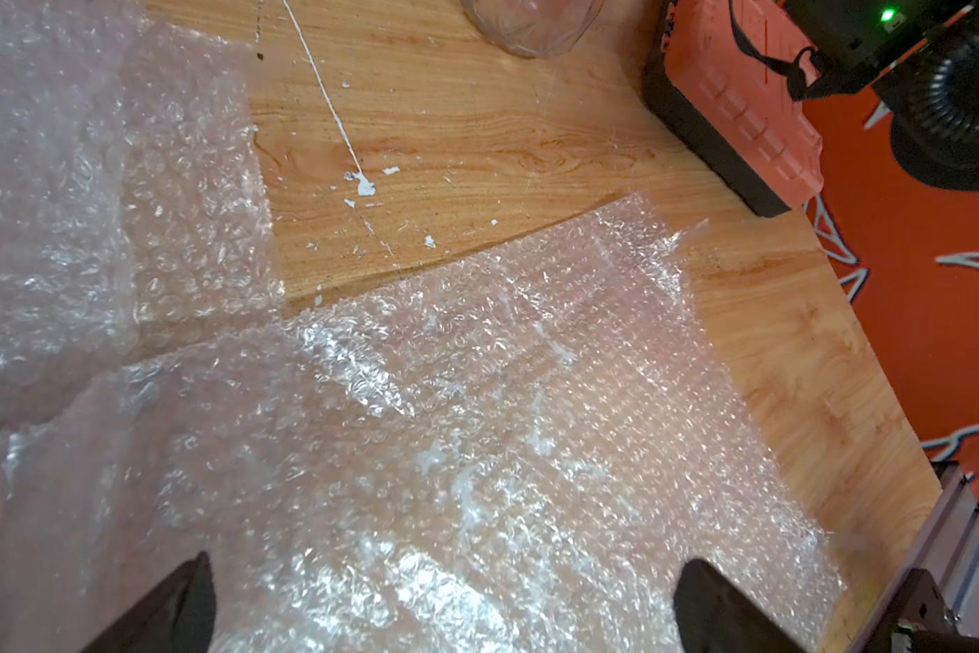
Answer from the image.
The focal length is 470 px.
end effector approach distance the bubble wrap at [387, 609]	5.3 centimeters.
the bubble wrap at [387, 609] left-right offset from the fingertips	Left 2.4 centimeters.
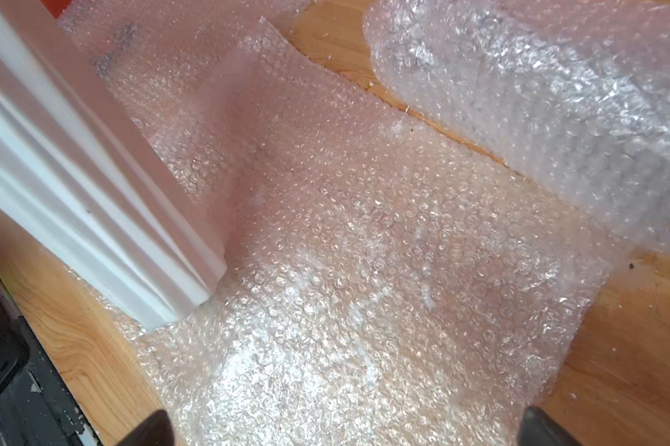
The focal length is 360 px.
end effector approach distance the white ribbed vase at [15, 97]	11.8 centimeters.
the white ribbed vase at [15, 97] left-right offset from the fingertips	Left 16.5 centimeters.
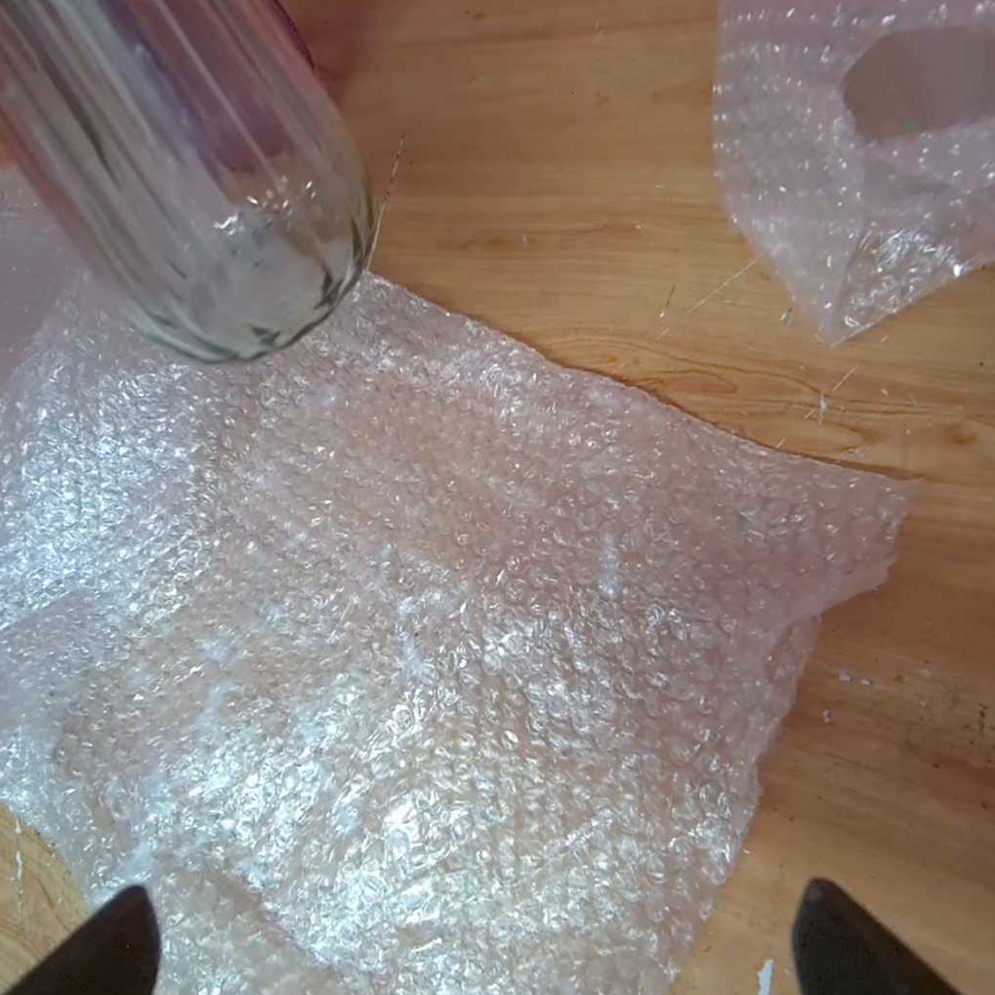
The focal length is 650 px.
end effector approach distance the bubble wrap at [373, 603]	19.2 centimeters.
the bubble wrap at [373, 603] left-right offset from the fingertips	Left 5.1 centimeters.
